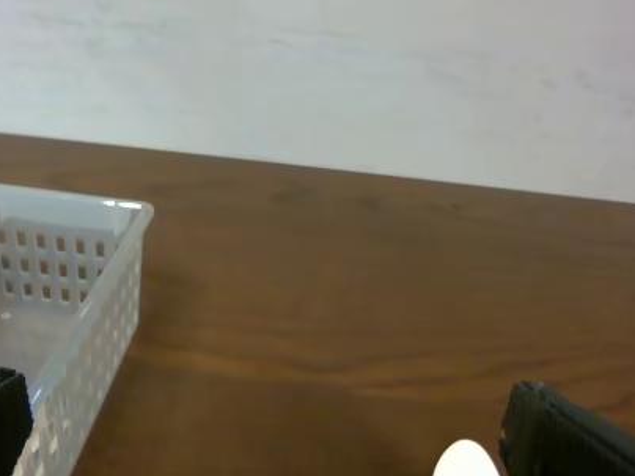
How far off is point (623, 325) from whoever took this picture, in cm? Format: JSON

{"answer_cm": 43.7}

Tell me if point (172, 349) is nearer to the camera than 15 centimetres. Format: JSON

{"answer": false}

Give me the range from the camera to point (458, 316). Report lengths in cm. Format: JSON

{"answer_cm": 41.4}

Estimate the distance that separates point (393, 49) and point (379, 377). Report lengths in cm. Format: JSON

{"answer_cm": 36.3}

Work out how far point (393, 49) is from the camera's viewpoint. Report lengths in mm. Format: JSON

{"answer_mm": 554}

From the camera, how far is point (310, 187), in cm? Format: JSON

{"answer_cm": 57.8}

